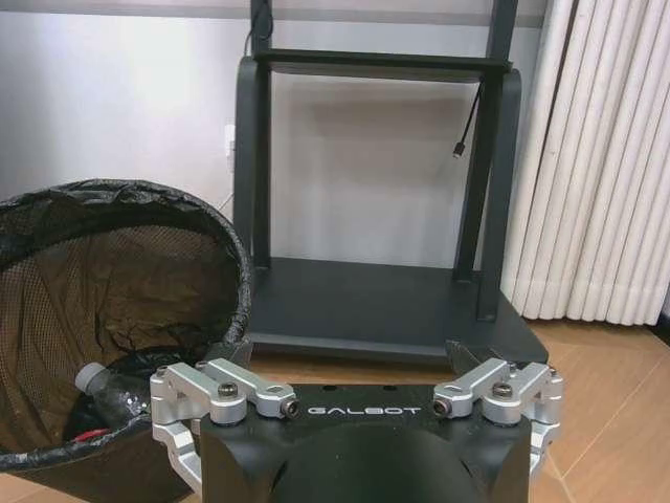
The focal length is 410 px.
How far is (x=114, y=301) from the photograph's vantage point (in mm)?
413

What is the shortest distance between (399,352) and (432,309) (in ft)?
0.614

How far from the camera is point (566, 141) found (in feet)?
2.886

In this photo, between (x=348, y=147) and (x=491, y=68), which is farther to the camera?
(x=348, y=147)

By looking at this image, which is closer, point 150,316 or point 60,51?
point 150,316

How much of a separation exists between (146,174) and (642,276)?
1300 mm

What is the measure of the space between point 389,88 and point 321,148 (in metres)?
0.227

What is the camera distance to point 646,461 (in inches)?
25.12

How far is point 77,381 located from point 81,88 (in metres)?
0.994

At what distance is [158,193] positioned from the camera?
355 millimetres

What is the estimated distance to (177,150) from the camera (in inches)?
44.67

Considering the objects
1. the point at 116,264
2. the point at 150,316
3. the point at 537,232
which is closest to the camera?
the point at 116,264

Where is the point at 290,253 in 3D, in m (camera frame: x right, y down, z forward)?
(-0.113, -0.004, 1.193)

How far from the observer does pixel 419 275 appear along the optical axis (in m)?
1.080

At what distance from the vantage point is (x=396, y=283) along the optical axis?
3.351 ft

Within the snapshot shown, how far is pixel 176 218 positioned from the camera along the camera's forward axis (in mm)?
367

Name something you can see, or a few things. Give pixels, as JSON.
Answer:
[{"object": "bottle", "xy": [110, 391]}]

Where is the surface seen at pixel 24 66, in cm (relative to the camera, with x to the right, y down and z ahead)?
(-82.4, -50.8, 110.2)
